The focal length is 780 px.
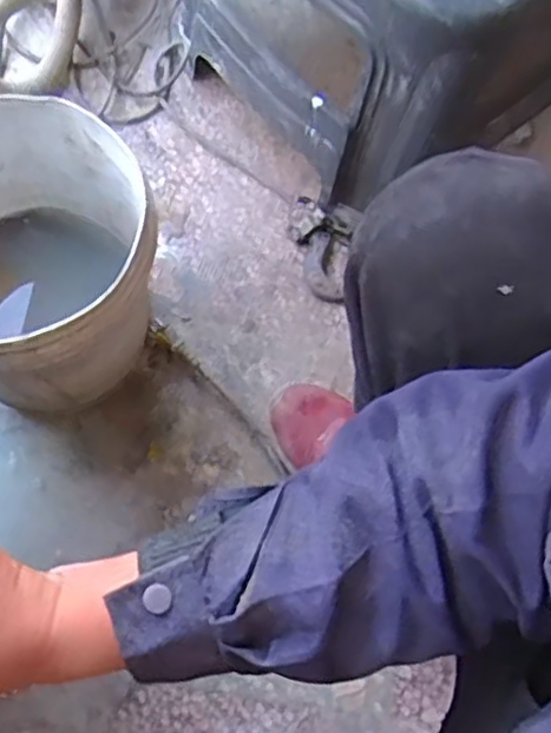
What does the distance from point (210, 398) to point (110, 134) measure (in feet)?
1.07

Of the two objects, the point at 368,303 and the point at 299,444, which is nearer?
the point at 368,303

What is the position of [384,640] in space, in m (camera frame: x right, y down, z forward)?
(0.054, 0.137, 0.398)

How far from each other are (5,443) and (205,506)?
17.96 inches

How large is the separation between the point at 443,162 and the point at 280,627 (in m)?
0.26

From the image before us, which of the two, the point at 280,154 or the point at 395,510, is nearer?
the point at 395,510

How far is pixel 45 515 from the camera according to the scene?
845 millimetres

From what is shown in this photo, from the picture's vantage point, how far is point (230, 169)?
3.328ft

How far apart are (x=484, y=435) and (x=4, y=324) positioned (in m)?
0.62

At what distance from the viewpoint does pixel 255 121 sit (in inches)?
40.41

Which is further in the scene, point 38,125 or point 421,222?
point 38,125

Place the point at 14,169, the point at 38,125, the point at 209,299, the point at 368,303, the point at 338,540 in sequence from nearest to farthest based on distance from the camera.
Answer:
the point at 338,540 → the point at 368,303 → the point at 38,125 → the point at 14,169 → the point at 209,299

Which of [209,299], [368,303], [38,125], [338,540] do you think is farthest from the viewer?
[209,299]

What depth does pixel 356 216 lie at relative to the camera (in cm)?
97.8

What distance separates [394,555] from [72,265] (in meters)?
0.61

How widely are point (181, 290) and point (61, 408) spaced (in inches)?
8.10

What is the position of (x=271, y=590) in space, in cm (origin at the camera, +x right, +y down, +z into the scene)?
(-0.2, 10.7, 37.6)

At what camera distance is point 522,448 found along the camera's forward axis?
1.179ft

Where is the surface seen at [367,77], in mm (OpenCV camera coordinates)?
(94, -298, 797)

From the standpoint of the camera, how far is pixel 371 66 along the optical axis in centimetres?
78.2

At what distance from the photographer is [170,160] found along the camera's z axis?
100.9 cm

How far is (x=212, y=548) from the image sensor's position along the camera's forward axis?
403 millimetres

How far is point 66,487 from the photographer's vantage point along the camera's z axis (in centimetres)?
85.1
